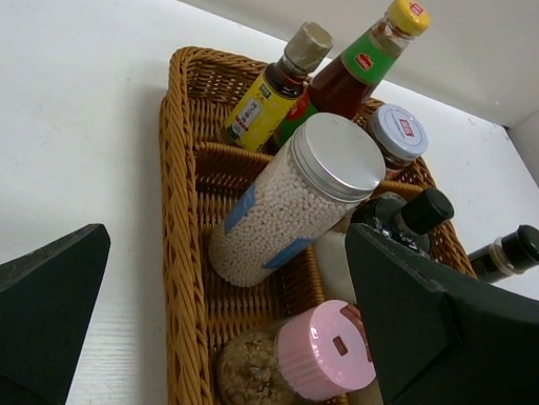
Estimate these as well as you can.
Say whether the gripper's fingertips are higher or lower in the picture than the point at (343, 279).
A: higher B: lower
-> A
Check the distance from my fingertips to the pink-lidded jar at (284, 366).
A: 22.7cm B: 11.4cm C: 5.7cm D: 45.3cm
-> B
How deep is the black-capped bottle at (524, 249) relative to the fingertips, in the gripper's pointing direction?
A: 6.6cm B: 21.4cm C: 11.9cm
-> C
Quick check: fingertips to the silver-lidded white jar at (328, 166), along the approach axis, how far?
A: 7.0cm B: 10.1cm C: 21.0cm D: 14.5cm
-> A
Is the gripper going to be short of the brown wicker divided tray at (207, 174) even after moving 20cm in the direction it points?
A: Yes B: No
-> B
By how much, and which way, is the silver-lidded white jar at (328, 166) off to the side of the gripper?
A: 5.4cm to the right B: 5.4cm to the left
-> A
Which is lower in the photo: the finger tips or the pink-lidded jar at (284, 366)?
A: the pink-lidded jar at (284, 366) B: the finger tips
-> A
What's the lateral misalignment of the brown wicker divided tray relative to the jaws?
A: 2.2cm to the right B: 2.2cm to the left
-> B
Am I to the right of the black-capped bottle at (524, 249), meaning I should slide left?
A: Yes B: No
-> B
